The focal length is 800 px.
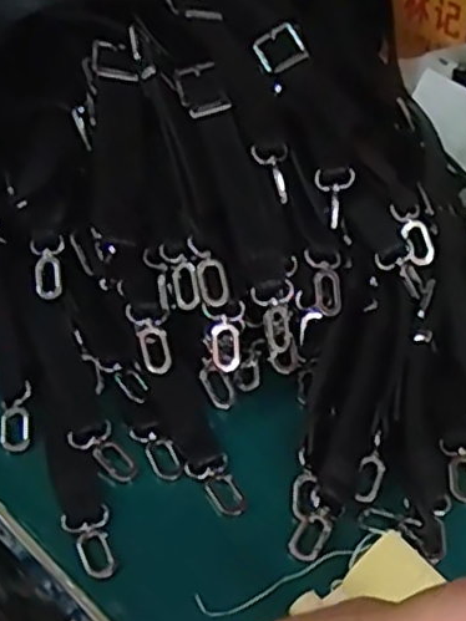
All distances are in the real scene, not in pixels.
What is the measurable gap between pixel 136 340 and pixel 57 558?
0.137 meters

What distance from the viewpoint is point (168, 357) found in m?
0.488

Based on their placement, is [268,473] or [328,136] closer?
[268,473]

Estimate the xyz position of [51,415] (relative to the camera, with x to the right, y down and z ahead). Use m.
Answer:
(-0.110, 0.064, 0.484)

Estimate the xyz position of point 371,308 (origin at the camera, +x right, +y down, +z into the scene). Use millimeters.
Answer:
(88, -1, 506)

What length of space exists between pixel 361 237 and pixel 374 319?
0.056 m

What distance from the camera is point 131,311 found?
481 mm

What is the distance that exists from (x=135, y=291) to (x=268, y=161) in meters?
0.119

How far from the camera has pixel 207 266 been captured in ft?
1.567

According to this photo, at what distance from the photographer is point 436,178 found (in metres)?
0.580

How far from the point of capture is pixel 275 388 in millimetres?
508

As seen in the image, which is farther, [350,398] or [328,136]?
[328,136]

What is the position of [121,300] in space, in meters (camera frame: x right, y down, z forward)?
(-0.070, -0.005, 0.504)

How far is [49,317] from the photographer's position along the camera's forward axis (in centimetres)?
52.4

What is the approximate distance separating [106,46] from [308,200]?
184 mm

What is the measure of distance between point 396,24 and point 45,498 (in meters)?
0.535

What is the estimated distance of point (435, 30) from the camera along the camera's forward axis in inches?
29.24

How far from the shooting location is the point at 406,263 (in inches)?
20.26

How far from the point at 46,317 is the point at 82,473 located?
116 mm

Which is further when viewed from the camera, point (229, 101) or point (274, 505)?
point (229, 101)

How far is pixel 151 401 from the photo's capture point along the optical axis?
0.485 metres
